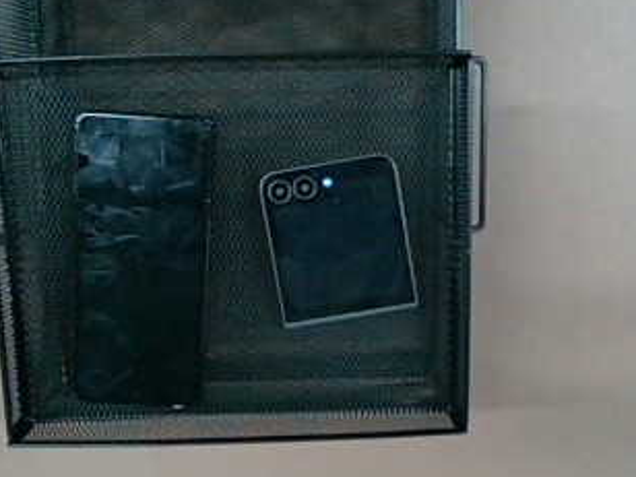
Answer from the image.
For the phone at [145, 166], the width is 6.7 cm.
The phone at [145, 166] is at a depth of 41.2 cm.
